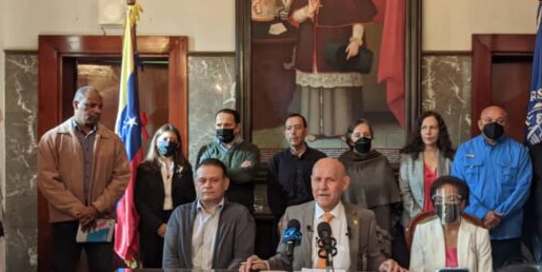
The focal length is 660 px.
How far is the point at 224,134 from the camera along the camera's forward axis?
4504mm

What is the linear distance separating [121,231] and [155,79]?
1589mm

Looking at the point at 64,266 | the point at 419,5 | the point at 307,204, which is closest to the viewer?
the point at 307,204

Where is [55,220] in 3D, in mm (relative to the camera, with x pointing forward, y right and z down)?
(4184, -1342, 530)

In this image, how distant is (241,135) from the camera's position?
5.29 meters

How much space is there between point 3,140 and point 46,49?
0.84 m

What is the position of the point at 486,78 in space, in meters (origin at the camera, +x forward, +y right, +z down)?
(5.15, 1.72, -0.46)

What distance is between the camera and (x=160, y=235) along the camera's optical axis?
169 inches

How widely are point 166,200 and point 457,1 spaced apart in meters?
2.79

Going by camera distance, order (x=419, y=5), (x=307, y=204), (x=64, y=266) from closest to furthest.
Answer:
1. (x=307, y=204)
2. (x=64, y=266)
3. (x=419, y=5)

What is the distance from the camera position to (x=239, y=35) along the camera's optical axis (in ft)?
17.5

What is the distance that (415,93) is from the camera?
518 cm

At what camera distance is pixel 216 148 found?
180 inches

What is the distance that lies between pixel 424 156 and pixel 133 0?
2.41 meters

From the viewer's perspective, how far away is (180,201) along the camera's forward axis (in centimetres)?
441

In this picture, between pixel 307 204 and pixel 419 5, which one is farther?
pixel 419 5

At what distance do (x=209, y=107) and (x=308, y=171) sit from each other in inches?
52.8

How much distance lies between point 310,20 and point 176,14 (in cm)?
111

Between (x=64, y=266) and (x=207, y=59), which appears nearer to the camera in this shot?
(x=64, y=266)

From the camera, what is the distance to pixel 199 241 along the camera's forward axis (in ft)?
11.5

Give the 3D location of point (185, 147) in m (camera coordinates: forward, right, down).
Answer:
(5.44, -0.70, 0.09)

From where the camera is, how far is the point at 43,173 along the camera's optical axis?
4174 mm
